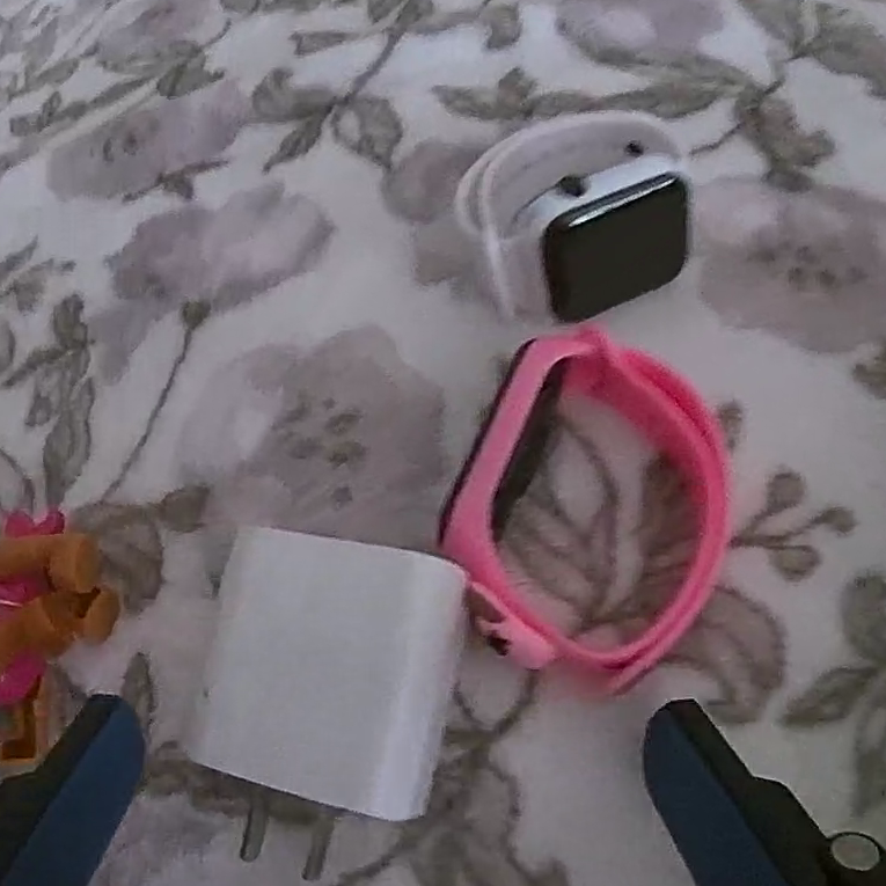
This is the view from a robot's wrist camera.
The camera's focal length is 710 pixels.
Between the white plug charger at pixel (331, 668) and the pink watch at pixel (583, 360), the more distant from the lens is the pink watch.
The white plug charger at pixel (331, 668) is approximately 1.5 inches in width.
The white smartwatch at pixel (577, 209) sits 4.8 inches from the camera.
